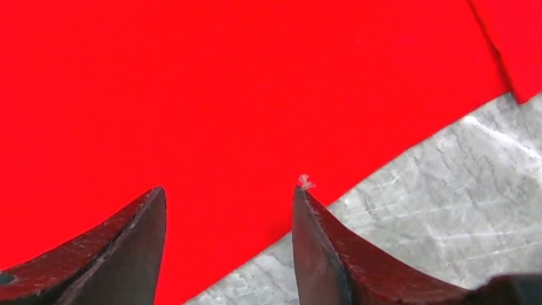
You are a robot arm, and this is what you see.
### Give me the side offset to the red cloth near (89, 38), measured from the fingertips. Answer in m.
0.073 meters to the left.

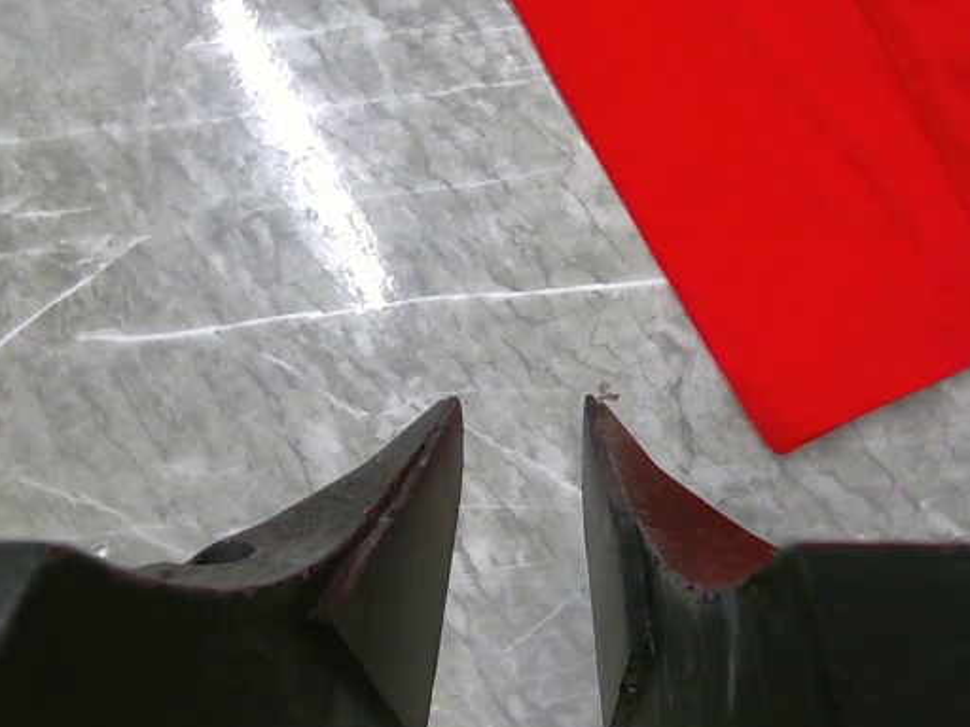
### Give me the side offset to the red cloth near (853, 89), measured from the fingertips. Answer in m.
0.107 meters to the right.

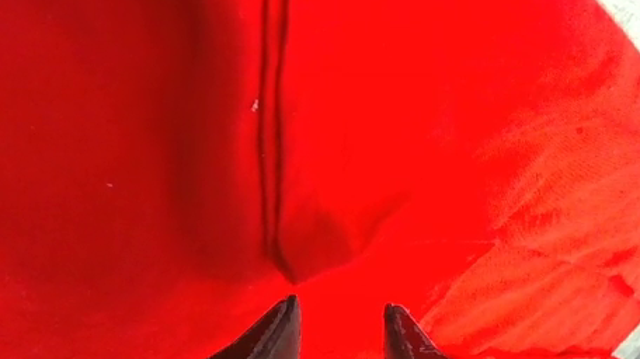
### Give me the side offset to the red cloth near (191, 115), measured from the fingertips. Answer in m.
0.035 meters to the left.

